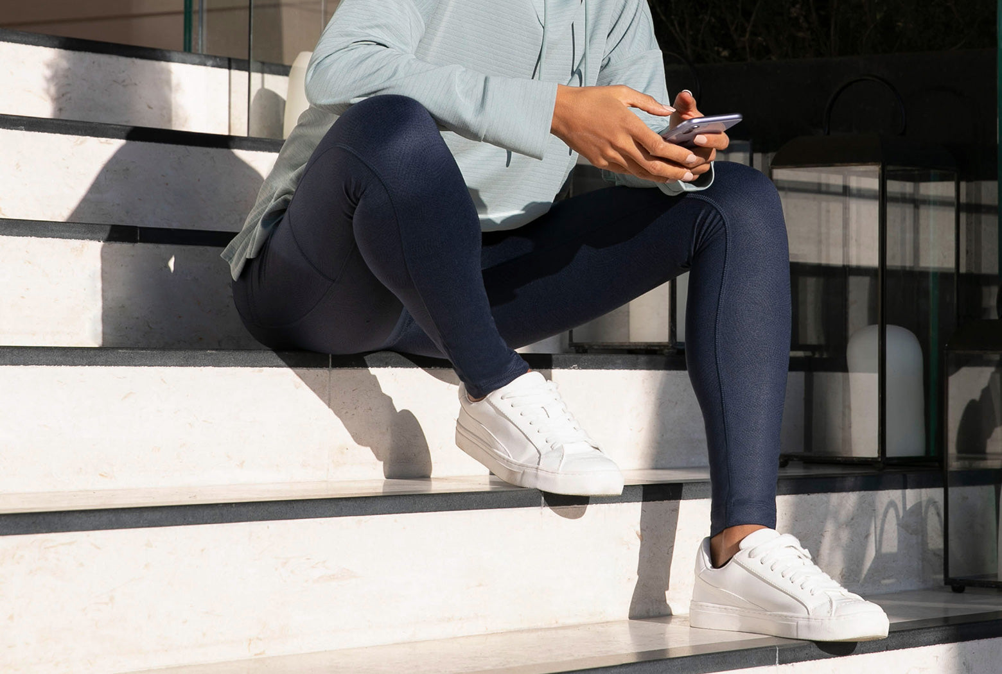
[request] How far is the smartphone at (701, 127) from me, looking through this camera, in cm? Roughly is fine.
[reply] 216 cm.
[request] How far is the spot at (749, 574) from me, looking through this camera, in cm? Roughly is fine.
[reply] 220 cm.
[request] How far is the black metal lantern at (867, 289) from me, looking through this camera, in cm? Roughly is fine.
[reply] 301 cm.
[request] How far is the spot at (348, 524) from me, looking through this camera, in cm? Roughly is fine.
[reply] 213 cm.
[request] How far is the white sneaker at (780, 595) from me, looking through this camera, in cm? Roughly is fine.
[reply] 218 cm.
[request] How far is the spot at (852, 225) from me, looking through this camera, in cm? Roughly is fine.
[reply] 304 cm.
